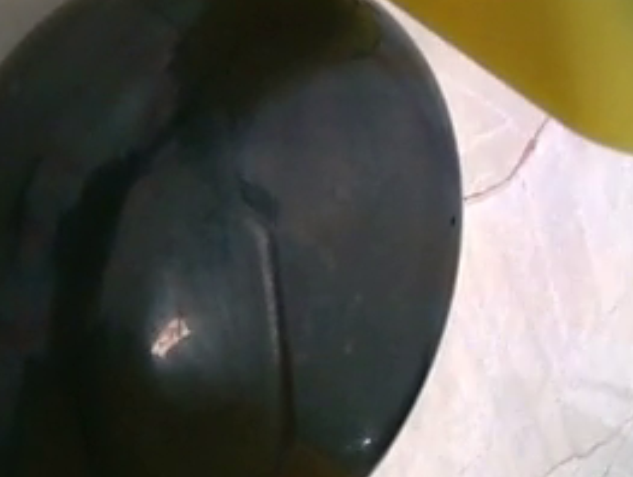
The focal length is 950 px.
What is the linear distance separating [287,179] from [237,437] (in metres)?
0.019

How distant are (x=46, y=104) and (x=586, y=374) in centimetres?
13.1

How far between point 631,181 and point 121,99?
0.126m

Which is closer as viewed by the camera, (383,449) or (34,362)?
(34,362)

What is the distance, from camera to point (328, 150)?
0.069 m

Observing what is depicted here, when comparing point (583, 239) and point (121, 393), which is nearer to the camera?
point (121, 393)

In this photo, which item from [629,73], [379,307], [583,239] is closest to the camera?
[629,73]

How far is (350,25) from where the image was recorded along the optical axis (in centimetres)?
7.0

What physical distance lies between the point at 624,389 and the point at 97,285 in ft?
0.488

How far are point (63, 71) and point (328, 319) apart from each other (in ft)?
0.089

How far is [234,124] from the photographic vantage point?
6.2 centimetres

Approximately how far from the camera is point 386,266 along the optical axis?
76 mm

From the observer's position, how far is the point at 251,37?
64 millimetres

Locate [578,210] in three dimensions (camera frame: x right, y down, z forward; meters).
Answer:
(0.041, -0.004, 0.151)

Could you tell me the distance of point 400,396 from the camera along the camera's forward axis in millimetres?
82

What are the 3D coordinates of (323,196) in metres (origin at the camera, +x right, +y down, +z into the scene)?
(0.000, -0.003, 0.069)

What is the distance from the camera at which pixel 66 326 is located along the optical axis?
5.8 cm

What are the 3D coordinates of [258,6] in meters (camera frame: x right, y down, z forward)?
(-0.004, -0.016, 0.065)

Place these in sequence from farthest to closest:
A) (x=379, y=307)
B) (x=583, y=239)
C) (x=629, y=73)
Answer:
(x=583, y=239) → (x=379, y=307) → (x=629, y=73)

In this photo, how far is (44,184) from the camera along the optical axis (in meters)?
0.058

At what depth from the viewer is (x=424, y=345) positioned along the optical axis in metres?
0.083

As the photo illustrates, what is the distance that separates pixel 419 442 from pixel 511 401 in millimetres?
25
